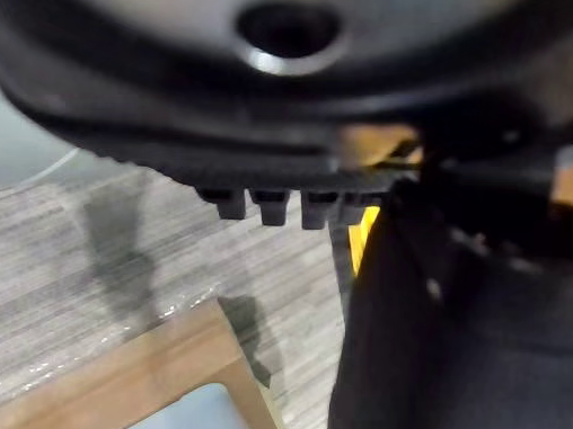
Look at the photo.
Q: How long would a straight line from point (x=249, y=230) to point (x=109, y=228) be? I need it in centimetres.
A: 29.7
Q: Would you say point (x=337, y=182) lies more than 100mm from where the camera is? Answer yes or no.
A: No.
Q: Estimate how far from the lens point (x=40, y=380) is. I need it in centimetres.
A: 70.0
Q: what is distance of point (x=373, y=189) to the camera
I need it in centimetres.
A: 7.5
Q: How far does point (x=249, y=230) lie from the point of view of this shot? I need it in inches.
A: 32.3
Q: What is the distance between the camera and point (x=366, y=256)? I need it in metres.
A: 0.065
